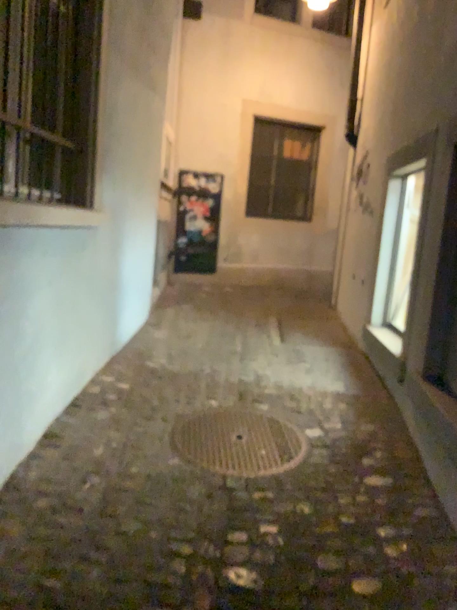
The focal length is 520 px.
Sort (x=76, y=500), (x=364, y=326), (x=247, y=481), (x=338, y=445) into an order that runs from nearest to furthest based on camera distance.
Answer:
1. (x=76, y=500)
2. (x=247, y=481)
3. (x=338, y=445)
4. (x=364, y=326)

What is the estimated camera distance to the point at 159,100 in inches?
170

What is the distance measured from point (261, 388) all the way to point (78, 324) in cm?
121

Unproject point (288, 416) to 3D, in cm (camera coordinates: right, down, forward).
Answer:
(34, 67, 293)

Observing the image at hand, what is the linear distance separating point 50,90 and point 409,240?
221 cm

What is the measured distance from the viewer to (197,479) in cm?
225

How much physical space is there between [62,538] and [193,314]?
3.23 m

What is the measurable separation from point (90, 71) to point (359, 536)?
8.85 feet

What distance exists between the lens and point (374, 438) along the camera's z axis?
2.68 m

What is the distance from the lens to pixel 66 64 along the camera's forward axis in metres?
2.72

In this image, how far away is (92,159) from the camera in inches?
116

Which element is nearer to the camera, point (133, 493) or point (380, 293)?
point (133, 493)

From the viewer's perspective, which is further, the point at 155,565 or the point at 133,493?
the point at 133,493

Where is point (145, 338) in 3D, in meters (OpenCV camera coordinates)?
(-0.65, 0.32, 4.09)

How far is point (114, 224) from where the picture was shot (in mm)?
3492

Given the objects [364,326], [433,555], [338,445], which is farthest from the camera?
[364,326]

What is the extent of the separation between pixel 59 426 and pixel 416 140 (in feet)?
8.47

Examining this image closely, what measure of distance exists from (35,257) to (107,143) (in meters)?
1.11

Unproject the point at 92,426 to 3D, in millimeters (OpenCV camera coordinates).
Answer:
(-681, 647, 2602)

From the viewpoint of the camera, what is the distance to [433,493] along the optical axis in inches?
84.7

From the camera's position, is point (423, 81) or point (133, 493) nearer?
point (133, 493)

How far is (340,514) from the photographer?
6.68ft

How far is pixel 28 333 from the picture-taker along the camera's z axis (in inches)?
89.9
